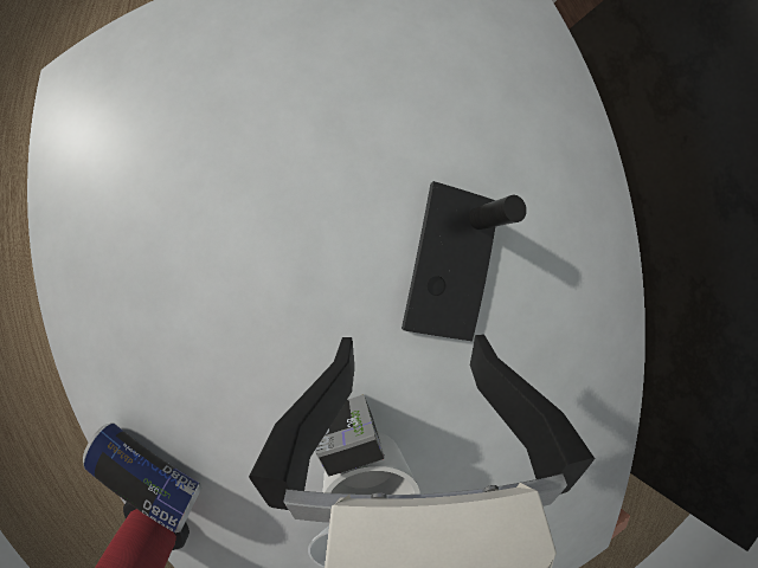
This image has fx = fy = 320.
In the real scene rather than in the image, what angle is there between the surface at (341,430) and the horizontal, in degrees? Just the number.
90
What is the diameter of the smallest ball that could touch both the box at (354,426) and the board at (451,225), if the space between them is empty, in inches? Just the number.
3
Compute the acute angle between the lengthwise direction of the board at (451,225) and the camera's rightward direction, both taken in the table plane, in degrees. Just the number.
78
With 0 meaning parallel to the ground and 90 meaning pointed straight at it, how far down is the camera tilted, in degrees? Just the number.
80
